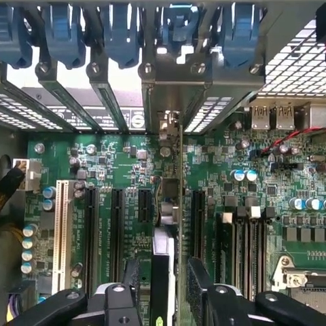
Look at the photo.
In this image, the depth of the point at (x=136, y=164) is roughly 21.0 centimeters.
Of the point at (x=85, y=263) and the point at (x=153, y=20), the shallower in depth is the point at (x=153, y=20).
From the look of it, the motherboard at pixel (x=109, y=163) is 21.0 centimeters from the camera.
The depth offset of the point at (x=28, y=263) relative to the point at (x=166, y=62) is 8.8 centimeters.
